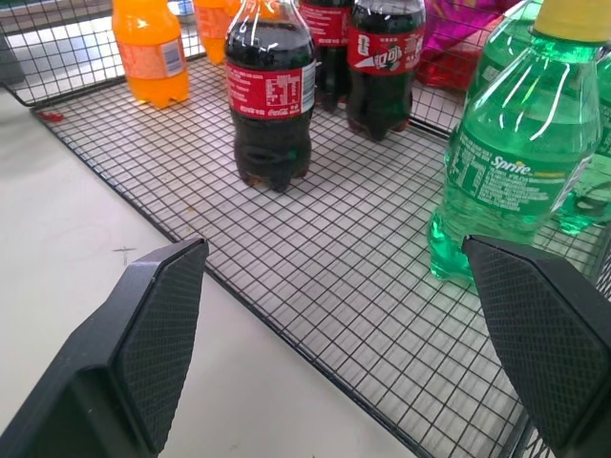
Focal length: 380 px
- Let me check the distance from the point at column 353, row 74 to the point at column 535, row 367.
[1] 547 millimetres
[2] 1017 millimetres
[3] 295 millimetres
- 3
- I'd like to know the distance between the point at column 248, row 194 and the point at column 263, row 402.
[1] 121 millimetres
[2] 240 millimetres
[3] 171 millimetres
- 3
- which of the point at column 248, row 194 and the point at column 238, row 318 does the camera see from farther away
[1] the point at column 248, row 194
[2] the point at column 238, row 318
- 1
